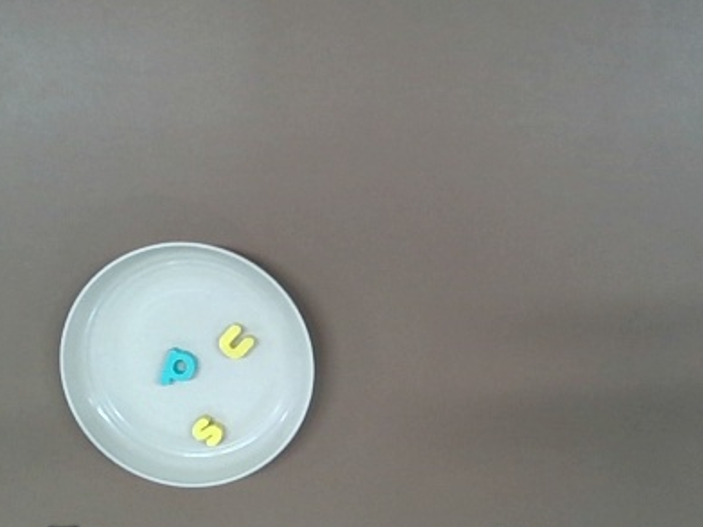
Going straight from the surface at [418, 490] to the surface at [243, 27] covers 39.3 cm.
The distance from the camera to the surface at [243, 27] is 52.3 cm.
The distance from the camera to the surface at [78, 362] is 54.3 cm.
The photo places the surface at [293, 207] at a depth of 54.2 cm.
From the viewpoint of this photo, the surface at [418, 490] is 57.7 cm away.
